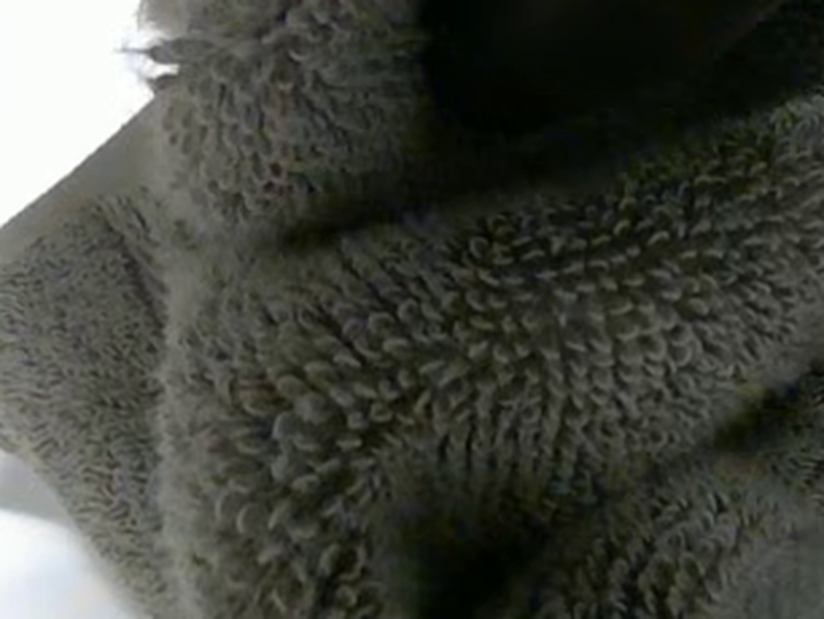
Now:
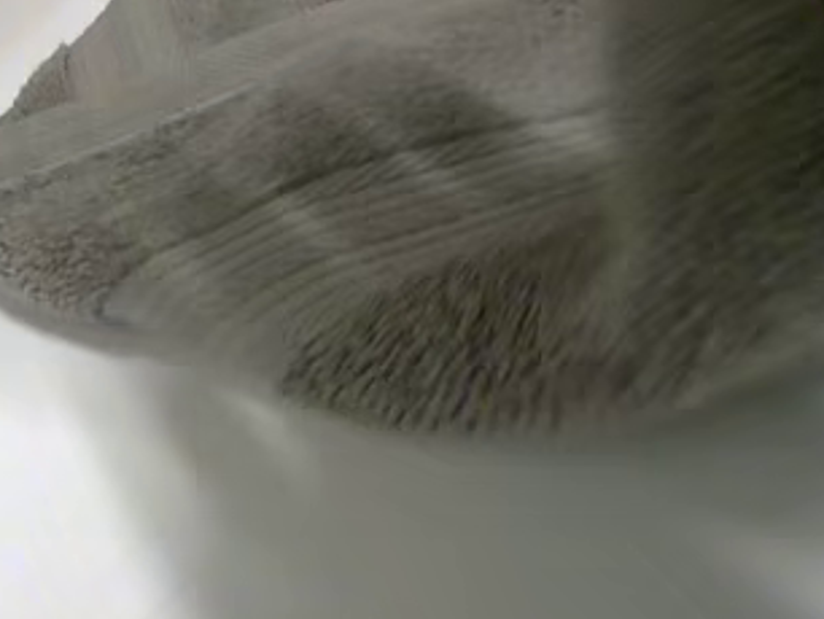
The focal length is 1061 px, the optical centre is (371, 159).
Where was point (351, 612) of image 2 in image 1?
out of view
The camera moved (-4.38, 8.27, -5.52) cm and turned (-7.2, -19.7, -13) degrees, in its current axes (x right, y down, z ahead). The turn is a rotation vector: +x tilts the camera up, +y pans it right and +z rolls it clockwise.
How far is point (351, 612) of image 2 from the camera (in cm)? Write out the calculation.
Same point in image 1: out of view, so can't triangulate
Depth by eye ≈ 22.8 cm
